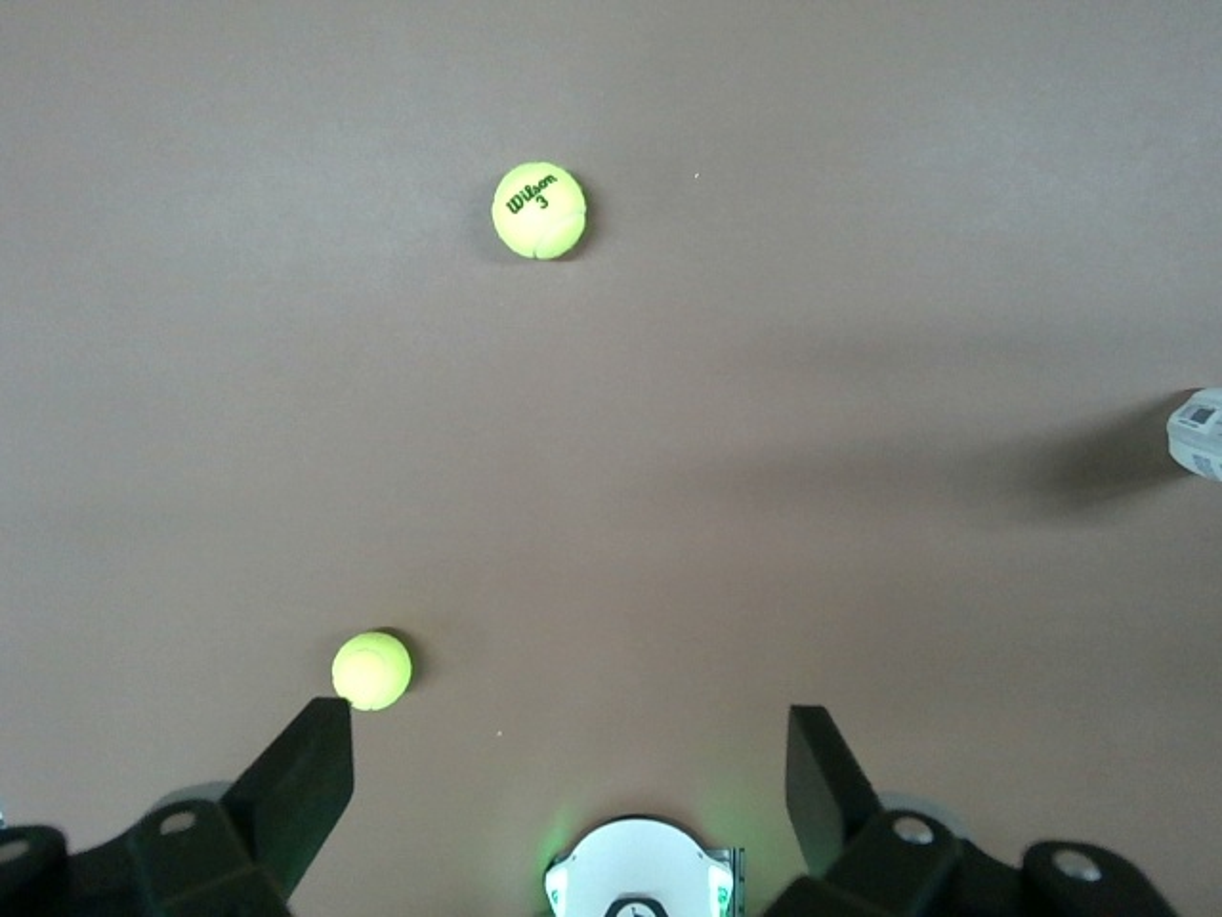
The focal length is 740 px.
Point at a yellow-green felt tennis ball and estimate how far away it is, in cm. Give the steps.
Location: (371, 669)
Opposite edges: (333, 671), (411, 671)
Size in the image = 411 - 333 = 78 px
Actual size ~ 6.6 cm
Depth = focal length * actual size / size in the image = 740 * 6.6 / 78 = 62.6 cm
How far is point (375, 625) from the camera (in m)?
0.685
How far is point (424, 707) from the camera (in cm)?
70.7
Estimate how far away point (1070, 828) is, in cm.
72.1
